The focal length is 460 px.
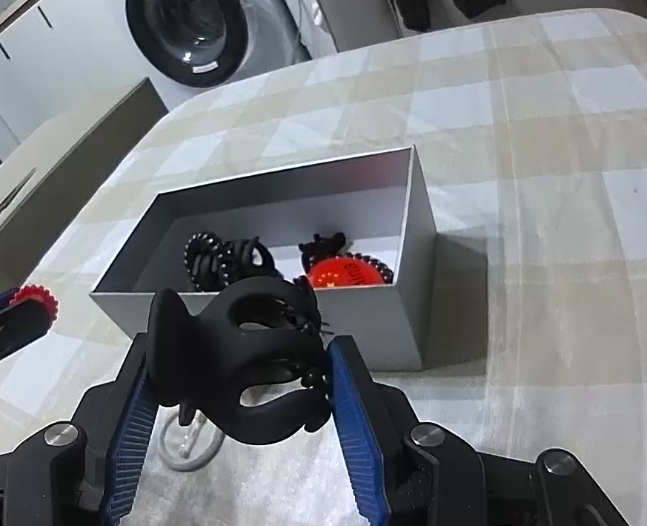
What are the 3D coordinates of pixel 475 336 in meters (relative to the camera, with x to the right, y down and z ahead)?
(0.077, 0.037, 0.219)

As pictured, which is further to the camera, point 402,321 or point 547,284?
point 547,284

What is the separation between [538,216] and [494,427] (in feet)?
0.44

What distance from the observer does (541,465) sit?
7.1 centimetres

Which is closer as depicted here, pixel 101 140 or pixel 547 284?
pixel 547 284

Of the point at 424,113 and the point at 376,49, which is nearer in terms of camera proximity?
the point at 424,113

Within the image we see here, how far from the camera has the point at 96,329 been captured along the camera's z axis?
1.071 ft

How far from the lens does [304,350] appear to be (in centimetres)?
11.5

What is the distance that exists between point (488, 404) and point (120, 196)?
1.488 feet

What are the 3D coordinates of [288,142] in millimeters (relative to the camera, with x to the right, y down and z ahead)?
(-32, -117, 431)

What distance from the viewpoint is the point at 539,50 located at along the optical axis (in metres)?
0.39

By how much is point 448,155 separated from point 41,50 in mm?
2032

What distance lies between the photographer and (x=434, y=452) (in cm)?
7.4

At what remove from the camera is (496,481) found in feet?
0.24

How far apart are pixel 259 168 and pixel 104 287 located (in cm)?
20.4

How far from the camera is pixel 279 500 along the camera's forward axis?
191 millimetres

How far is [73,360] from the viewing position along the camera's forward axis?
30.8 cm
